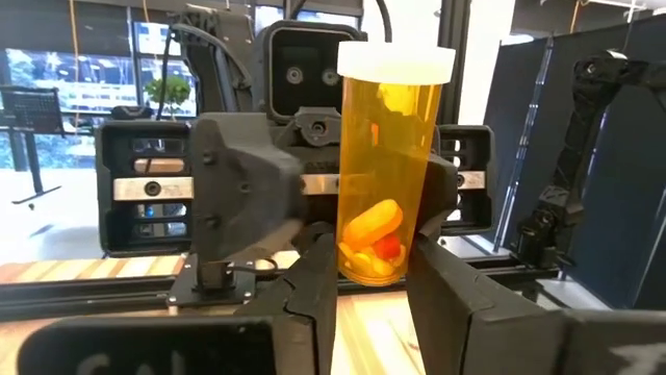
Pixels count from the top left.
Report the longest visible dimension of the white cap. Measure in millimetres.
26 mm

